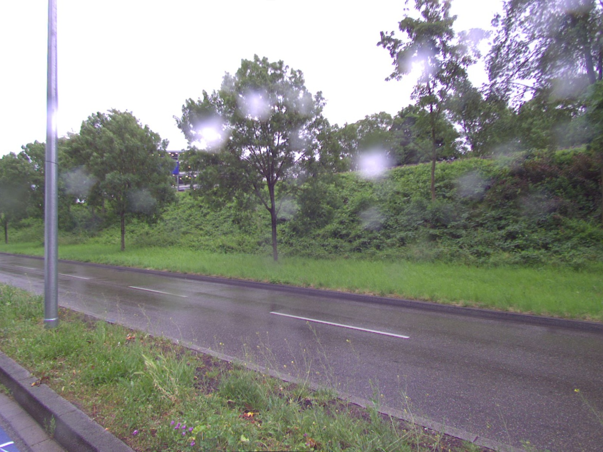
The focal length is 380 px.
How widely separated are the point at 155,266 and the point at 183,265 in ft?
4.44

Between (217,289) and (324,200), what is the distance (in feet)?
17.4

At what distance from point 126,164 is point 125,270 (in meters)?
15.1

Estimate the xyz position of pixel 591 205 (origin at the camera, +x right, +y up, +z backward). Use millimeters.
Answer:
(11971, 836, -16527)

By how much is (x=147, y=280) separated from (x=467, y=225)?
15163 millimetres

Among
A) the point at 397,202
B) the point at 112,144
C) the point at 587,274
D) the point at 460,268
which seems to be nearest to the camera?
the point at 587,274

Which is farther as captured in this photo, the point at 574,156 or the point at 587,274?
the point at 574,156

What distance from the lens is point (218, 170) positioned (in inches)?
569

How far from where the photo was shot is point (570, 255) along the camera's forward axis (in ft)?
44.2

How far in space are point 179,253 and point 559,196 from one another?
1949cm

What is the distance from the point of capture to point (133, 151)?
79.5 ft

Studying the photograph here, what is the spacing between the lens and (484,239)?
52.0 ft

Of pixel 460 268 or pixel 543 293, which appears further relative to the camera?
pixel 460 268

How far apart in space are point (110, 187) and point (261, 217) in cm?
1021

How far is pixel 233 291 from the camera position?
525 inches

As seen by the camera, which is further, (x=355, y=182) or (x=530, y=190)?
(x=355, y=182)

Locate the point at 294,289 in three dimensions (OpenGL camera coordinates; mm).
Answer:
(-220, -1869, -11395)

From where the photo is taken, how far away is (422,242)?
17.6m

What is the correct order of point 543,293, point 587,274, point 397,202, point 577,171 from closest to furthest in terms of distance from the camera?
point 543,293
point 587,274
point 577,171
point 397,202

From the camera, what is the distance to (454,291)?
932 centimetres

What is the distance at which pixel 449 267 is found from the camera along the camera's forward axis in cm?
1443

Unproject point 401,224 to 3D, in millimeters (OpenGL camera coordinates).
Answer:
(5262, 68, -20418)

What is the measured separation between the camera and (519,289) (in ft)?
31.7
